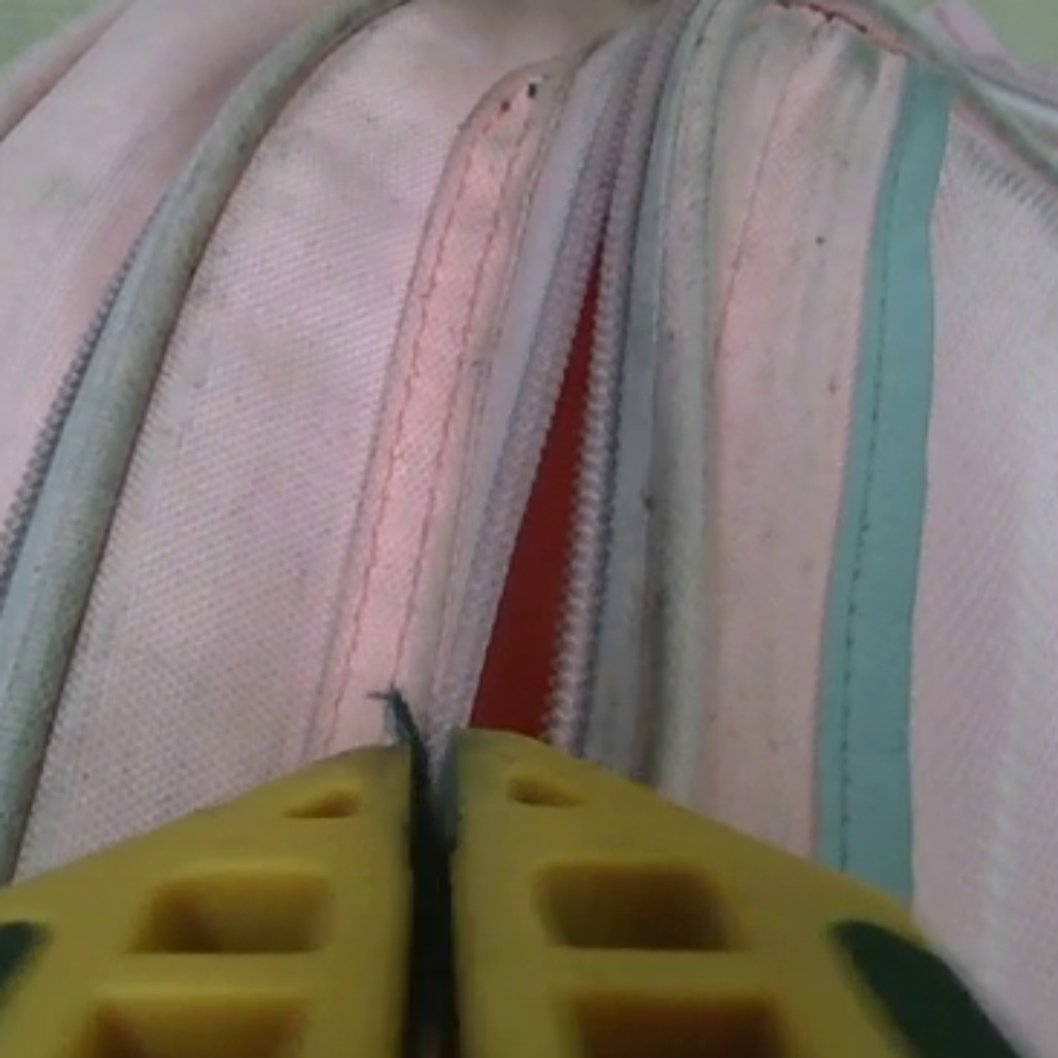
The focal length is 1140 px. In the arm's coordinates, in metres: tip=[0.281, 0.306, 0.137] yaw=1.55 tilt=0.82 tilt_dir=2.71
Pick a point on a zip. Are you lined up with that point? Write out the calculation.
Zip: at (420, 761)
Where the gripper would land if it went straight down: (169, 735)
Error right in the picture: about -0.005 m, after correcting for the viewing angle (in raw pixels, the point is right of the landing spot)
Error up in the picture: about 0.003 m
Picture right, in the arm's axes = (cos(yaw), sin(yaw)) = (cos(1.55), sin(1.55)) = (0.021, 1.000)
Picture up, in the arm's axes = (-sin(yaw), cos(yaw)) = (-1.000, 0.021)
Move = error right * picture right + error up * picture up = -0.005 * (0.021, 1.000) + 0.003 * (-1.000, 0.021) = (-0.003, -0.005) m
Target = tip + move = (0.281, 0.306) + (-0.003, -0.005) = (0.278, 0.301) m
Distance to move = sqrt((-0.003)^2 + (-0.005)^2) = 0.006 m
Lined up (within 0.02 m)? 0.006 < 0.02, so yes
